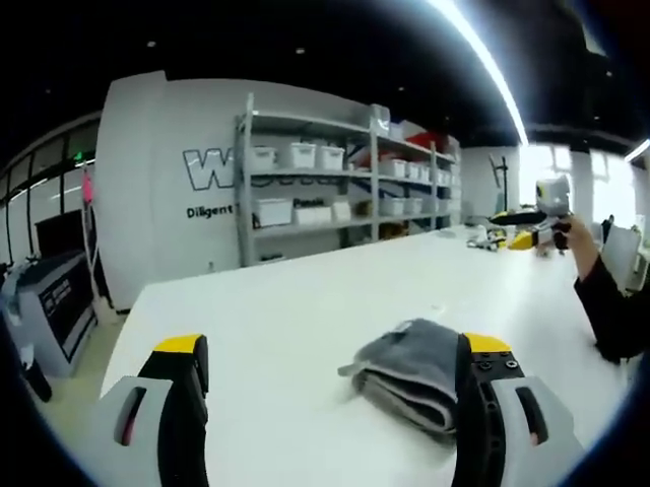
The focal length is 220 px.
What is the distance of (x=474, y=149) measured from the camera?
14.223ft

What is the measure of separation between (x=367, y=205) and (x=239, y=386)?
2.96 meters

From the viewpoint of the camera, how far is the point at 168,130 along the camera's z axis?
5.122 ft

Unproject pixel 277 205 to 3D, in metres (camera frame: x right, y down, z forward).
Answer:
(-0.517, -0.373, 2.132)

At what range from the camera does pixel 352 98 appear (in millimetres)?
2831

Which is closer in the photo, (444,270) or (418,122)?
(444,270)

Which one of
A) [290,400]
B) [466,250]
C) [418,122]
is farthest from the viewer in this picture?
[418,122]

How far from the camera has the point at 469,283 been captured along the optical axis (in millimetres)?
557

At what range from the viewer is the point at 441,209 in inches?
147.91

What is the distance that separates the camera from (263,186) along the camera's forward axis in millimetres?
2349

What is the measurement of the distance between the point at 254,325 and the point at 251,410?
8.69 inches

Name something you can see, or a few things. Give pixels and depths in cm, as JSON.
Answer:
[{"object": "towel", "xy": [411, 373], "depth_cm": 20.2}, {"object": "table", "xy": [295, 315], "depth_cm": 45.8}, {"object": "shelving", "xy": [345, 172], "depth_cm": 218.6}]

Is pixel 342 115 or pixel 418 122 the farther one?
pixel 418 122

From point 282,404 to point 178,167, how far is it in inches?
92.96

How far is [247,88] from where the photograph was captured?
1985mm

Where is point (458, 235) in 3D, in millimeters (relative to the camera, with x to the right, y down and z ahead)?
(880, -42, 1272)

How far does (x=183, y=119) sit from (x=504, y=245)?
292.5 cm

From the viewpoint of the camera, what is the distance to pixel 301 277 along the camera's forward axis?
678 millimetres
